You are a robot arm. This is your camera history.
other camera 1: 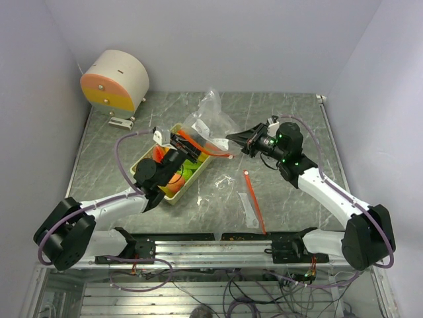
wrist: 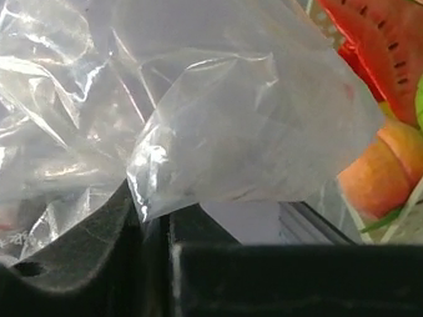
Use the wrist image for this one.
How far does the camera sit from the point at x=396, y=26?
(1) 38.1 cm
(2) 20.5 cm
1
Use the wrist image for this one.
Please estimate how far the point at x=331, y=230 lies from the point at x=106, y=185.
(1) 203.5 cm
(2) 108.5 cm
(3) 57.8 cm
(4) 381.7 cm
3
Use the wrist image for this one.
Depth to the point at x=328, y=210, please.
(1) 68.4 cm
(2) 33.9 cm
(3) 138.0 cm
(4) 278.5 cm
1
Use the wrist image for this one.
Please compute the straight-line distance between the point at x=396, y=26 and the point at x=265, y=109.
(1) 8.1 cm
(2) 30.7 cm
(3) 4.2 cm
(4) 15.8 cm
2
